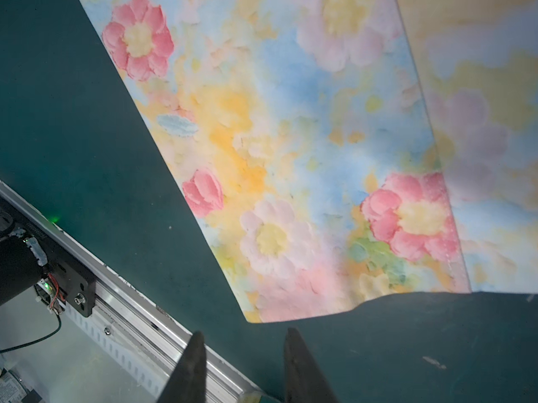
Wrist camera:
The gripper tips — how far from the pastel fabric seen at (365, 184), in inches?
From the fingertips, the distance to the pastel fabric comes to 3.8 inches.
